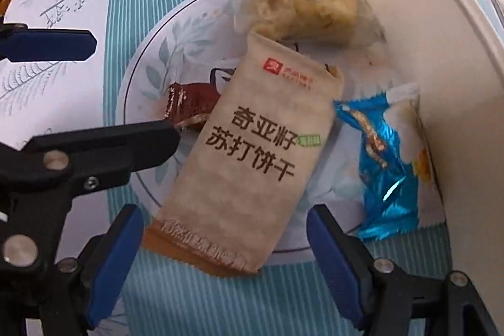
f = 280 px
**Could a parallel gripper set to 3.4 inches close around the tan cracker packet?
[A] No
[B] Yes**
[B] Yes

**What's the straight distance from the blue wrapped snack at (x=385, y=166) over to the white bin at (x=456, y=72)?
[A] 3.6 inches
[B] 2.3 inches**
[B] 2.3 inches

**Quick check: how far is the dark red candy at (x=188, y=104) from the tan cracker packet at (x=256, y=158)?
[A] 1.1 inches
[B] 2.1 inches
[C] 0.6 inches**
[B] 2.1 inches

